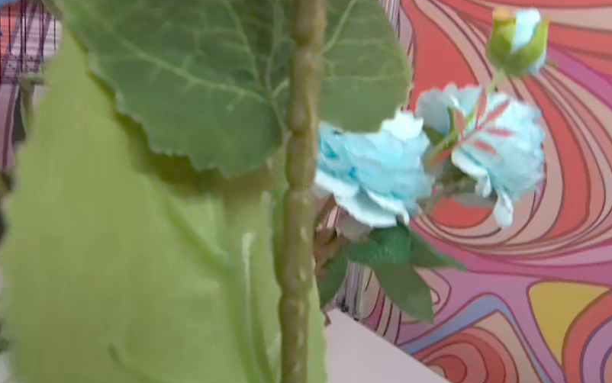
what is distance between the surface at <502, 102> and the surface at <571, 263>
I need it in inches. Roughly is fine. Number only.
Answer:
18
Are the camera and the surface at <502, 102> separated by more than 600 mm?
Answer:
no
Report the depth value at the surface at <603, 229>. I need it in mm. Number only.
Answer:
608
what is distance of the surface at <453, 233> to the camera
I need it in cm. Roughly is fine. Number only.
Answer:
76
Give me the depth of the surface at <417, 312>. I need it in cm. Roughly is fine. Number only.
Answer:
28
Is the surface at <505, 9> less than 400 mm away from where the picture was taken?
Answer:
no
